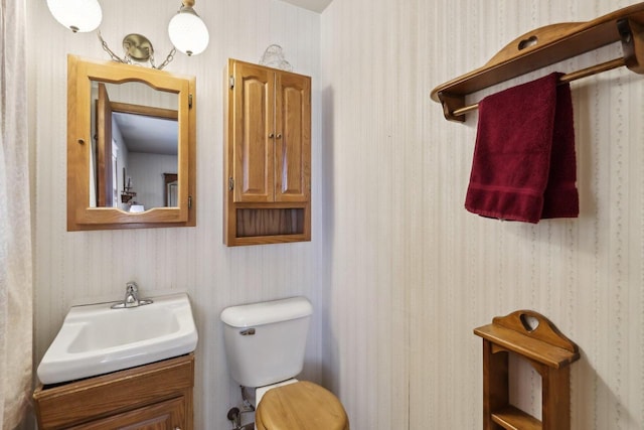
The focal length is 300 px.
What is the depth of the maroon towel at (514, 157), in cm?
76.2
